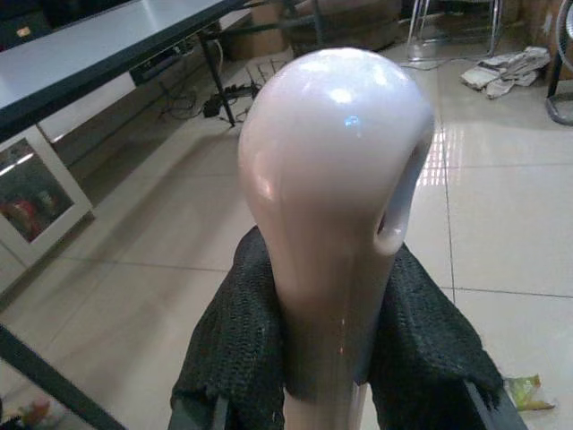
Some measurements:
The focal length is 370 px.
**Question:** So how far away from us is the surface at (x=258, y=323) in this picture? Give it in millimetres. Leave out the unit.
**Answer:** 62

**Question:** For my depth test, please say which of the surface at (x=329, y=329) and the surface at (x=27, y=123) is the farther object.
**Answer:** surface at (x=27, y=123)

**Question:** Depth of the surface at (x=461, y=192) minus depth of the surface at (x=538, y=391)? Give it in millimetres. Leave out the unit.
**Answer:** 422

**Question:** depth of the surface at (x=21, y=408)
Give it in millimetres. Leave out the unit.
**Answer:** 835

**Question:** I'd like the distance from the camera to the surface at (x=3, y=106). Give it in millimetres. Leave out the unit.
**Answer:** 404

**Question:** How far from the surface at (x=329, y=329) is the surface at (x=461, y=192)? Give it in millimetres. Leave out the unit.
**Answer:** 1105

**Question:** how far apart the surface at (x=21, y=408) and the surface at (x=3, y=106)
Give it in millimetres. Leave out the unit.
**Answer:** 768

